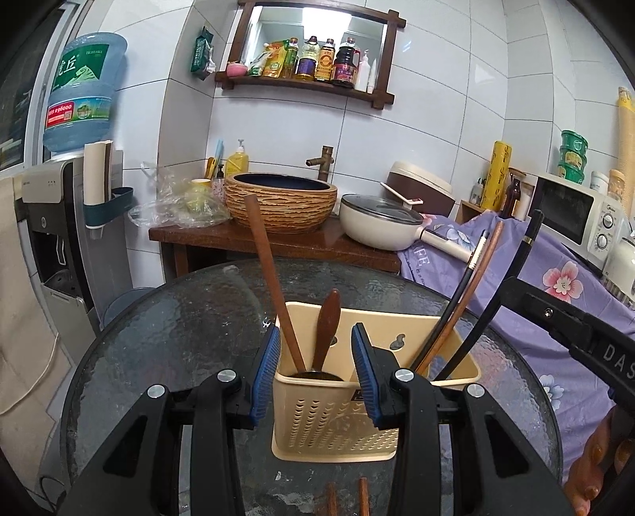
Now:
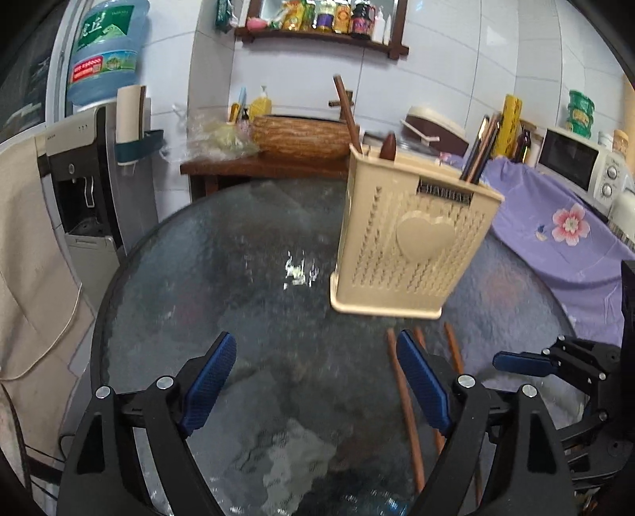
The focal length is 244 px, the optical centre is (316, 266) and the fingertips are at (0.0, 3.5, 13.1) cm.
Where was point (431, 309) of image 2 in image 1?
[383, 454]
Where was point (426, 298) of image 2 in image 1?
[375, 450]
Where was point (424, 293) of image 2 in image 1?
[371, 448]
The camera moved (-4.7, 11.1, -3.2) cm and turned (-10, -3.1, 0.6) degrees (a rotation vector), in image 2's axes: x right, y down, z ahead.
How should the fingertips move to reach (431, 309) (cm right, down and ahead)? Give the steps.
In image 1: (383, 454)
Lens distortion: too large to triangulate
Depth by eye ≈ 25.1 cm
Right of the camera ≈ 12.9 cm
Down from the camera ≈ 4.7 cm
From the fingertips = (right, down, depth) - fingertips = (12.9, 4.7, 25.1) - (0.0, 3.5, 13.1) = (12.9, 1.2, 12.0) cm
Would the fingertips close on that exact spot? no
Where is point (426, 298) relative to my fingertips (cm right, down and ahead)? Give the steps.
In image 1: (375, 450)
Lens distortion: too large to triangulate
Depth by eye ≈ 24.0 cm
Right of the camera ≈ 11.7 cm
Down from the camera ≈ 3.3 cm
From the fingertips = (right, down, depth) - fingertips = (11.7, 3.3, 24.0) - (0.0, 3.5, 13.1) = (11.7, -0.2, 10.9) cm
Would the fingertips close on that exact spot? no
